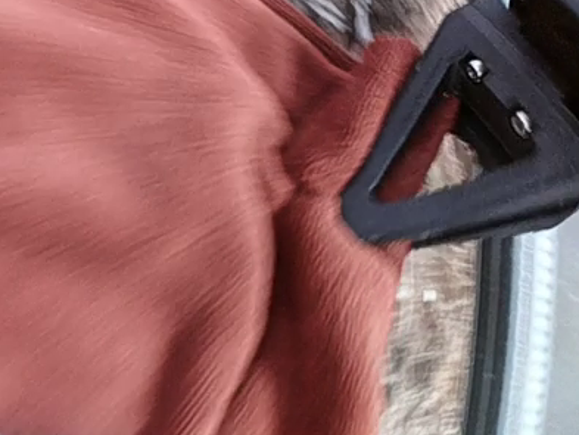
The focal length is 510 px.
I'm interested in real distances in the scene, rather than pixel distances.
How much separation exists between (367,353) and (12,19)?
0.129 meters

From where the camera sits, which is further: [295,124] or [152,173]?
[295,124]

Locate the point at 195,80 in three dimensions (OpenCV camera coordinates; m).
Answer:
(-0.027, -0.040, 0.141)

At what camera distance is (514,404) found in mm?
281

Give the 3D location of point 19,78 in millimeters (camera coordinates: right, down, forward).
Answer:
(-64, -34, 107)

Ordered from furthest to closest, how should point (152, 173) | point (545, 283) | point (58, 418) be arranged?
1. point (545, 283)
2. point (152, 173)
3. point (58, 418)

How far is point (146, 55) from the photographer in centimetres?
13.2

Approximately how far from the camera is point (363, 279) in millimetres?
141

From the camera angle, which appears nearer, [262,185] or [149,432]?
[149,432]

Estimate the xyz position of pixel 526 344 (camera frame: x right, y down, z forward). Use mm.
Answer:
(154, 79, 294)

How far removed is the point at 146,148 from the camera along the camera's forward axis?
128 mm

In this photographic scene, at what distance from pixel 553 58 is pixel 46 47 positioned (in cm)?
13.9

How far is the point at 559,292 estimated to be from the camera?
34.3 centimetres

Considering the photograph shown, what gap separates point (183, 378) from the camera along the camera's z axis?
4.98 inches

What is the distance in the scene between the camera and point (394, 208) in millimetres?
145

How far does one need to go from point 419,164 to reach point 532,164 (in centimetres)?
3.7

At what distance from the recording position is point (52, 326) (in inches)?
4.26

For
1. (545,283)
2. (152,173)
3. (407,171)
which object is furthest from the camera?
(545,283)

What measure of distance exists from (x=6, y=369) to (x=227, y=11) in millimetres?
124

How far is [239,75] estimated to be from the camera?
153 mm

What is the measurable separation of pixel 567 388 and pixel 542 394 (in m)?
0.072

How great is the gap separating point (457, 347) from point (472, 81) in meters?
0.143

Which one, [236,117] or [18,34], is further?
[236,117]
